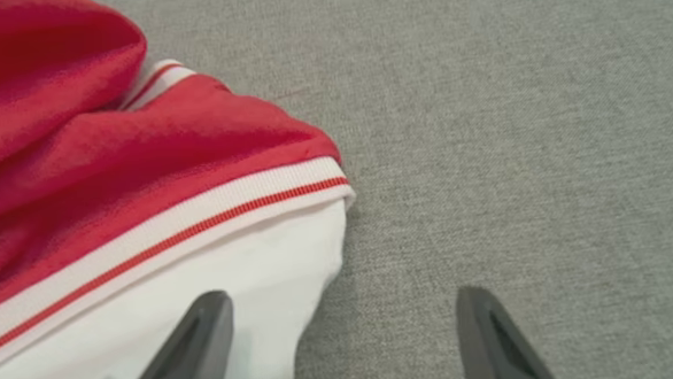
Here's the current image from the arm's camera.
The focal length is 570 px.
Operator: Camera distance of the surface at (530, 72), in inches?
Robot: That's 8 in.
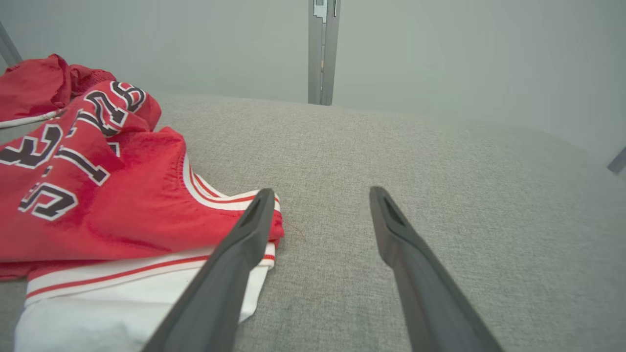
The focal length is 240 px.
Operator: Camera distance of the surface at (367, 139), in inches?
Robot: That's 12 in.
